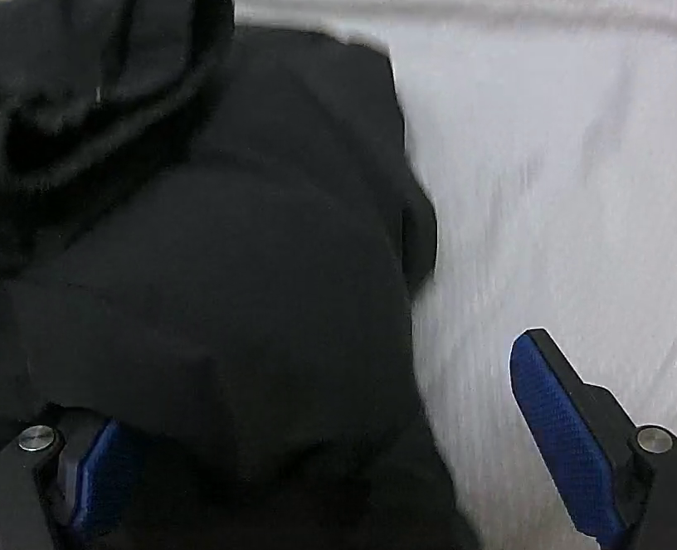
Please give distance of the garment at (80, 226) from point (150, 103). (Unit: centimeters)
Don't guess: give "unknown" if it isn't shown.
Approx. 3.7 cm.
